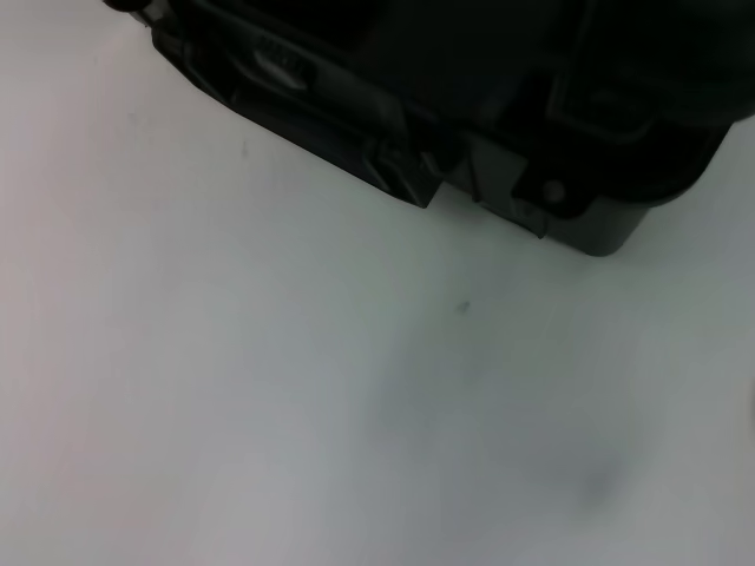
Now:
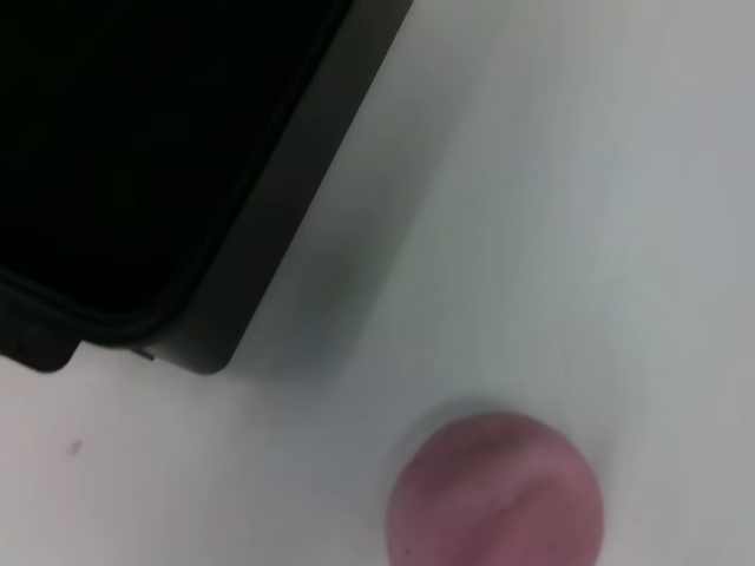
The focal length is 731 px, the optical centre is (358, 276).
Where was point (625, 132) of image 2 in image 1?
out of view
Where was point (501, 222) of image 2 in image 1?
out of view
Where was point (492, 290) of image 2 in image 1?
out of view
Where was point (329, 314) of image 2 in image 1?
[714, 215]
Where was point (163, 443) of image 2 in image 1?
[544, 315]
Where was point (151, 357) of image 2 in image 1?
[542, 236]
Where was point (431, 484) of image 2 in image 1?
out of view
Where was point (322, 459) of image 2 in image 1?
[694, 351]
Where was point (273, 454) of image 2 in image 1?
[646, 340]
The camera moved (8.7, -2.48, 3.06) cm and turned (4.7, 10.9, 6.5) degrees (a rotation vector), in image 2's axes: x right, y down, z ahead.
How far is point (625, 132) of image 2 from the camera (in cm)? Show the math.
Match in image 1: out of view, so can't triangulate
Depth by eye ~ 29.3 cm
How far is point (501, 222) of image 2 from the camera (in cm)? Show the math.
Match in image 1: out of view, so can't triangulate
Depth by eye ~ 28.1 cm
